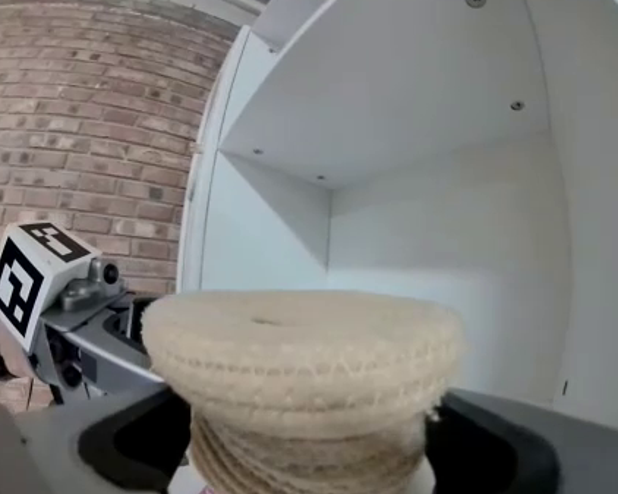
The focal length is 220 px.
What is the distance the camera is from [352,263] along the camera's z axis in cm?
39.9

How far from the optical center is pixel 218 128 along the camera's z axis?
1.093 ft

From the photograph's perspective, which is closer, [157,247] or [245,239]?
[245,239]

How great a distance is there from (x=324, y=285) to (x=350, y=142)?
264 mm

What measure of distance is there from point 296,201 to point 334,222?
0.09 meters

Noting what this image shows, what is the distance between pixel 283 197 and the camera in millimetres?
397

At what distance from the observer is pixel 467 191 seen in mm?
253

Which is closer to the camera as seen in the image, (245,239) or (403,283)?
(403,283)

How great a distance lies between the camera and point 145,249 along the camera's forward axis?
1.915 ft

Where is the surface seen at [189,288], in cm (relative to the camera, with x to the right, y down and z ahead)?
(-17.1, 5.5, 29.1)

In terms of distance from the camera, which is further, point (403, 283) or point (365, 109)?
point (403, 283)

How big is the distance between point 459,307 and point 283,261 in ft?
0.93

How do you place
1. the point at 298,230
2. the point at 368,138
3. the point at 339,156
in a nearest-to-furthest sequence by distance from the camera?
the point at 368,138 → the point at 339,156 → the point at 298,230

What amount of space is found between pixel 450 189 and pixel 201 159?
14.79 inches

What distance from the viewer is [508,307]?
0.19m

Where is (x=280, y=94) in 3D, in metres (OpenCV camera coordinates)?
(-0.031, -0.166, 0.220)

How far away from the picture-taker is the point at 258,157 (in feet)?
1.16

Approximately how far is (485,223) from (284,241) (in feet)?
1.00

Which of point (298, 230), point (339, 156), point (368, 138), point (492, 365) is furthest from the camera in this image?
point (298, 230)

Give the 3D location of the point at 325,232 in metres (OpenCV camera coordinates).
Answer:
(0.034, -0.030, 0.451)

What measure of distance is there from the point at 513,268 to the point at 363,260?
0.23 m

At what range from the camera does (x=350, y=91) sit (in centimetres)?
20.9

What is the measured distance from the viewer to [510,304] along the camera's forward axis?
0.626 feet
